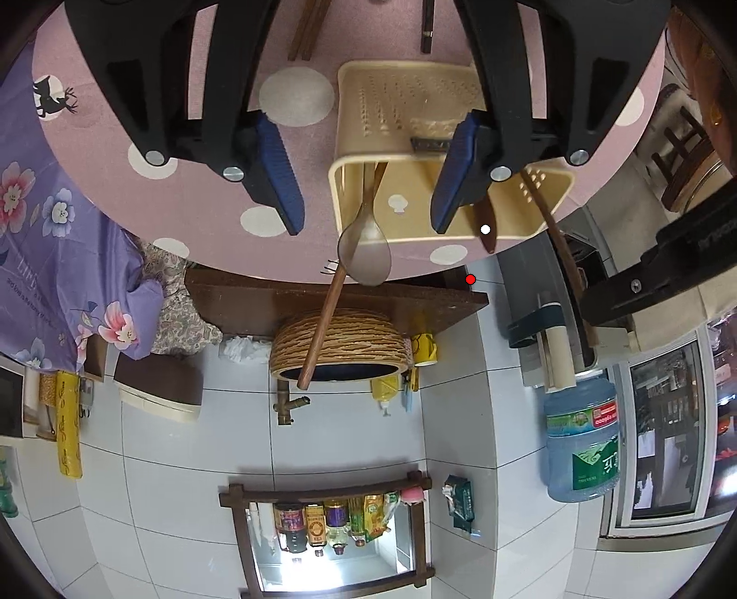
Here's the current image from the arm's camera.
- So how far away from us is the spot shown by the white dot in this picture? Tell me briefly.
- Estimated at 173 mm.
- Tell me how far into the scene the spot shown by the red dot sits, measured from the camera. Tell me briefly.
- 880 mm.
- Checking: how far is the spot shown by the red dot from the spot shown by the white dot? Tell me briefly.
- Around 752 mm.
